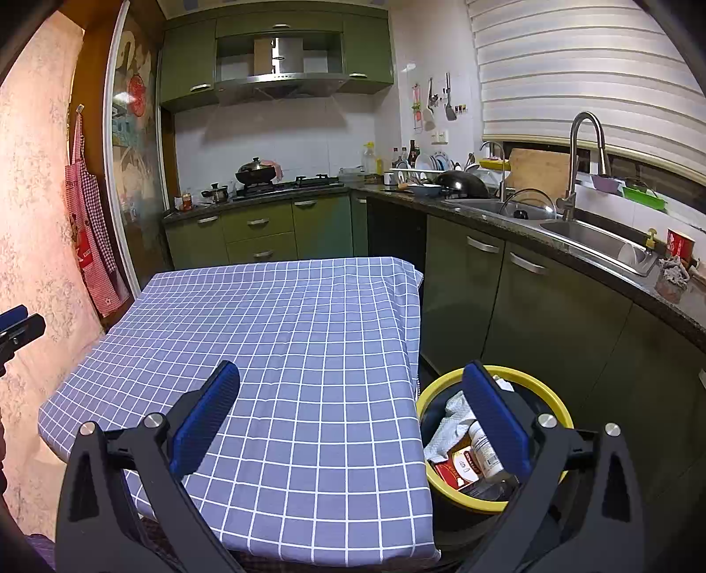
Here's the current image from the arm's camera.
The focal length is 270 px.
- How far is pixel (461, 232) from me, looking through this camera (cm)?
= 83.9
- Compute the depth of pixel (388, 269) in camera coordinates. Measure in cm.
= 58.2
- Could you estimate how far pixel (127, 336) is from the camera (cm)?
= 40.6
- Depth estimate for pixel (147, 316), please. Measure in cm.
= 47.4
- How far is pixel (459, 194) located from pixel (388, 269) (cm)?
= 79.8
